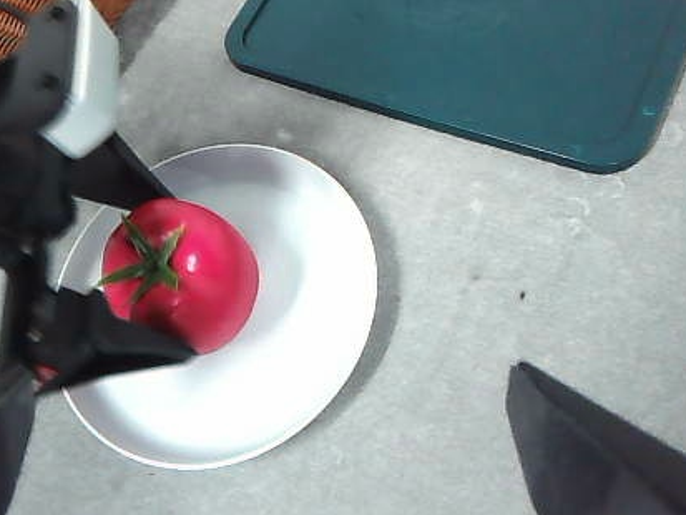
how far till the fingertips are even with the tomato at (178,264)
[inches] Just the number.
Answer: 8.4
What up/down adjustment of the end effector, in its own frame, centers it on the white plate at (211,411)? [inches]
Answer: 6.5 down
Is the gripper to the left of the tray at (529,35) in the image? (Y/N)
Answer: Y.
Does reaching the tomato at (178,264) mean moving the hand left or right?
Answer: left
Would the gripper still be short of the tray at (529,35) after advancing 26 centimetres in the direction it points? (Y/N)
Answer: Y.
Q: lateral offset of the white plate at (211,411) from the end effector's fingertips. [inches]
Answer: 1.2 to the left
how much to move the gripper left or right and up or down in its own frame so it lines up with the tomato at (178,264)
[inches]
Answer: 1.7 to the left and 3.1 down
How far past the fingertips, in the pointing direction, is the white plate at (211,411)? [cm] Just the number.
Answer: 21.8
